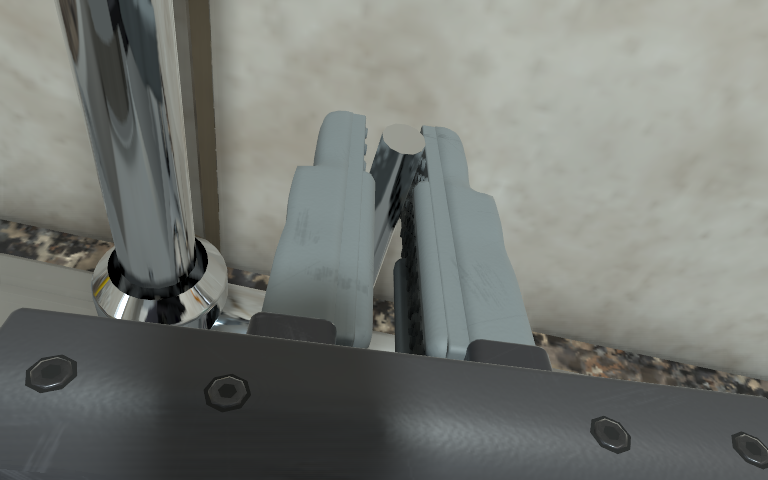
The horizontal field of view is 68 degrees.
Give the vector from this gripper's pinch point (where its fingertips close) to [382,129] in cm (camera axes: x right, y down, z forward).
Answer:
(-0.1, -2.3, 7.0)

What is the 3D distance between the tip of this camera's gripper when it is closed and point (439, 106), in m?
0.069

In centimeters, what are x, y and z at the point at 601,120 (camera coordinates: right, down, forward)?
(7.9, -4.3, 20.7)

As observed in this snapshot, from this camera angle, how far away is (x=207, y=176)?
252mm

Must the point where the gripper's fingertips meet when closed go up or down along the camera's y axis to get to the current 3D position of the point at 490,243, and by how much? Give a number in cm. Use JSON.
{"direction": "down", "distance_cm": 2.0}

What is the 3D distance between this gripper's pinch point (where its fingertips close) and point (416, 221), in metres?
0.042

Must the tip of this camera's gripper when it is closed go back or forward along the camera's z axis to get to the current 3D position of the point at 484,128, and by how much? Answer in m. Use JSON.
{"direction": "forward", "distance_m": 0.064}

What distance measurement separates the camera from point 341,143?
128 mm

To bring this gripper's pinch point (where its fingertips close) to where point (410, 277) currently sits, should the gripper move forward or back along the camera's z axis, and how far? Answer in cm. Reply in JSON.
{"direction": "back", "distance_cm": 2.3}

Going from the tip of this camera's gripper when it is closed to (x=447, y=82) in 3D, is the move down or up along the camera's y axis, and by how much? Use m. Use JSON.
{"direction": "up", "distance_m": 0.037}

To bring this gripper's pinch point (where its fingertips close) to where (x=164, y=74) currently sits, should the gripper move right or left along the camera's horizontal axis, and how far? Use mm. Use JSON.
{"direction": "left", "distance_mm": 49}

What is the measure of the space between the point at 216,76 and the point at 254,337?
0.171m

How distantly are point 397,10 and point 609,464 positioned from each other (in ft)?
0.531

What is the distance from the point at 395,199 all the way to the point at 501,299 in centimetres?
4.8

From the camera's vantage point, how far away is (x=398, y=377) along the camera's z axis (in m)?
0.066

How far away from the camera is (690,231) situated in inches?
9.41

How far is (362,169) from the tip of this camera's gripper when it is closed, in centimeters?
3.1

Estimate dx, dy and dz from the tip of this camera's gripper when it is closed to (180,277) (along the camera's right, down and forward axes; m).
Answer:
(-0.063, 0.031, 0.024)

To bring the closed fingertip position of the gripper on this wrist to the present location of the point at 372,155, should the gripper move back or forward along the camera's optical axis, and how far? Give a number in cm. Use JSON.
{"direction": "forward", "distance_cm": 7.9}

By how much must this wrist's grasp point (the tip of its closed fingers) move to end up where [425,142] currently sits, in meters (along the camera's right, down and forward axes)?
(0.010, -0.004, -0.015)
